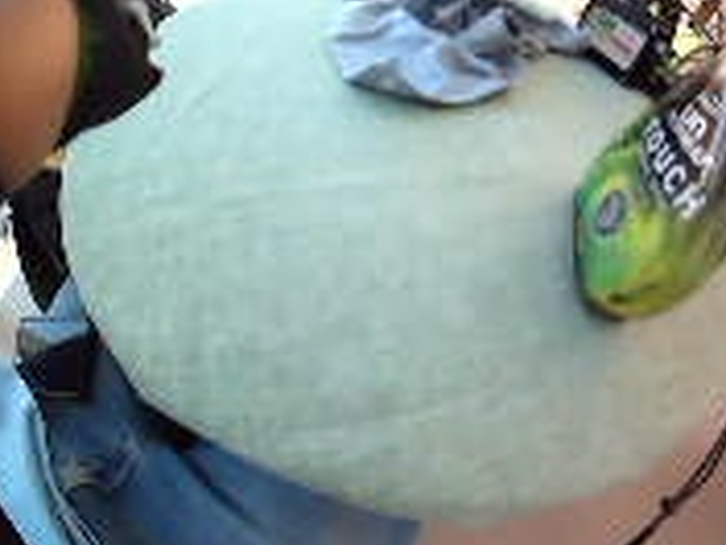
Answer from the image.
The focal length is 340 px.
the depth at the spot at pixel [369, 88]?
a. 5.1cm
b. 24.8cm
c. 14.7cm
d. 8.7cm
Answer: b
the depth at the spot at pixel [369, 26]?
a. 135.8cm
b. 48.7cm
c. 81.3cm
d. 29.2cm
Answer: d
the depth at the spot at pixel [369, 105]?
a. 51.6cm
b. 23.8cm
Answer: b
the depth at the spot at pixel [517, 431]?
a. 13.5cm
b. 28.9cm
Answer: a
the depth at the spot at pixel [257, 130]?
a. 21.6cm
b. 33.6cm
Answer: a
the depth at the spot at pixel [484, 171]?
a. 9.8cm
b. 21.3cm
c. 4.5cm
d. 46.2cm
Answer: b
